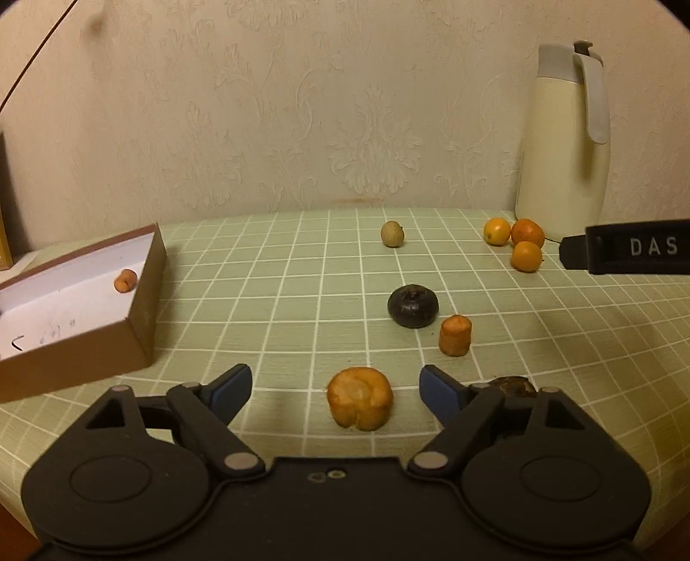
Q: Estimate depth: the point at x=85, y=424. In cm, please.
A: 6.2 centimeters
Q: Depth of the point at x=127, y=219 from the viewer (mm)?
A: 478 millimeters
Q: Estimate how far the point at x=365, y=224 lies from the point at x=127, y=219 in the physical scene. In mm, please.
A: 423 millimeters
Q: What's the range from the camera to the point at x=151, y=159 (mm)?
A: 423 millimeters
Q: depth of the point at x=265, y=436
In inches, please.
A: 6.5 inches
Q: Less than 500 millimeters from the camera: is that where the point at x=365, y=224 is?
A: Yes
